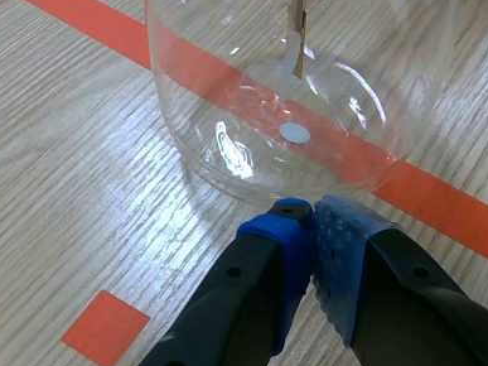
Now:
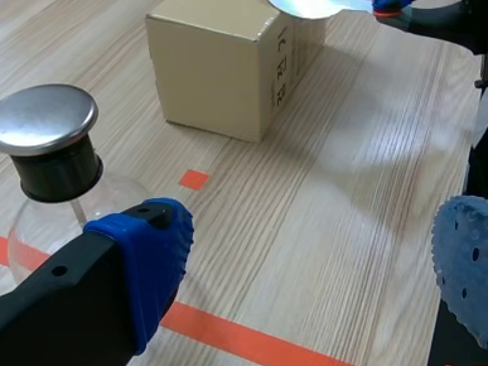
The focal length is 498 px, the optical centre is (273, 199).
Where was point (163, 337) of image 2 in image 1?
[376, 212]
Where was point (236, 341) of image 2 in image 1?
out of view
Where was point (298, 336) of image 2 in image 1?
out of view
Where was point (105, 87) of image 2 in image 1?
out of view
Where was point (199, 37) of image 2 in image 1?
out of view
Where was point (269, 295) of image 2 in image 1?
out of view
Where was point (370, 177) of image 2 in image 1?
out of view
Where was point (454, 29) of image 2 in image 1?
out of view
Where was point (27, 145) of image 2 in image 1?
out of view
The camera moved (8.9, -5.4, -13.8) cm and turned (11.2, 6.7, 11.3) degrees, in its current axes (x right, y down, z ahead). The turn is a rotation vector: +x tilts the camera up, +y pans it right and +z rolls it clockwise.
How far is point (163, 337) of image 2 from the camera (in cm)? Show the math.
Same point in image 1: (376, 212)
Lens distortion: small
Without the rotation = (376, 212) rotated by (-11.2, -6.7, -11.3) degrees = (328, 295)
Shift in x = 328 - 163 = 165 px
Pixels from centre = 328 - 273 = 55 px
Depth = (focal length * move right - pixels from centre * move ahead) / shift = (498 * 8.9 - 55 * (-13.8)) / 165 = (4432.2 - (-759)) / 165 = 5191.2 / 165 = 31.5 cm
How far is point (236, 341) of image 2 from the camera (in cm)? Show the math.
Same point in image 1: out of view, so can't triangulate
Depth by eye ≈ 31.0 cm
